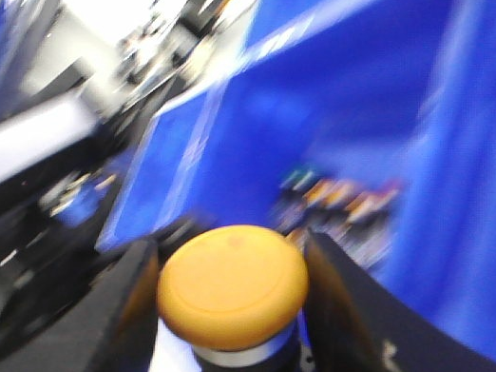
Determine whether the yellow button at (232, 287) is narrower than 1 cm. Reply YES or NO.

NO

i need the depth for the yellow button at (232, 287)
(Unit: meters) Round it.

around 0.11 m

